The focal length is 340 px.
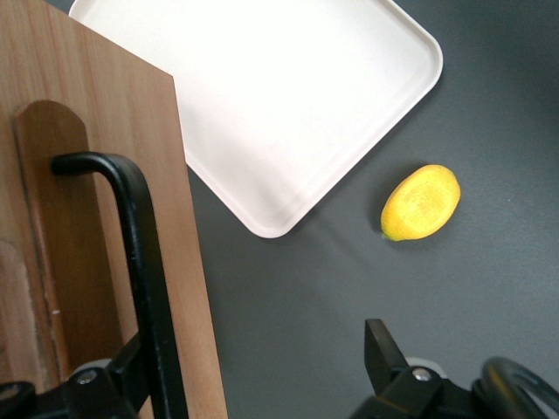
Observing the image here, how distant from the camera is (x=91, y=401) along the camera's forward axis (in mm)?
85

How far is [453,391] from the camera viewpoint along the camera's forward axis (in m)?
0.095

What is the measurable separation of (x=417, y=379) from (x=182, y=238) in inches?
6.12

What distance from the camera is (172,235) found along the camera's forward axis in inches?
7.81

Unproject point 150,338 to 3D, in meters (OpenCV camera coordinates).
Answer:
(-0.046, 0.044, 0.115)

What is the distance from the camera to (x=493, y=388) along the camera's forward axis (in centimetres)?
8.7

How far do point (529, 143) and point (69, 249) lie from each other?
382 millimetres

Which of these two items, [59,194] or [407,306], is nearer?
[59,194]

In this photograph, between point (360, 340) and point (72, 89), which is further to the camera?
point (360, 340)

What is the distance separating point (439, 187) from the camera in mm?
313

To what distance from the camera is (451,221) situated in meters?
0.345

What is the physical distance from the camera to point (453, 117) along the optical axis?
33.4 cm

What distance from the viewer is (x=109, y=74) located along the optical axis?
17.0 centimetres

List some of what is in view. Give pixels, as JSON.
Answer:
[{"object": "panel", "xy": [95, 175]}]

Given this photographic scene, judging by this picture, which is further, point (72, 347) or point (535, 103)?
point (535, 103)

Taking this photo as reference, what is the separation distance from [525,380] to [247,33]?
382 millimetres

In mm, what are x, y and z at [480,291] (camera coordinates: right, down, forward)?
(204, 85, 345)
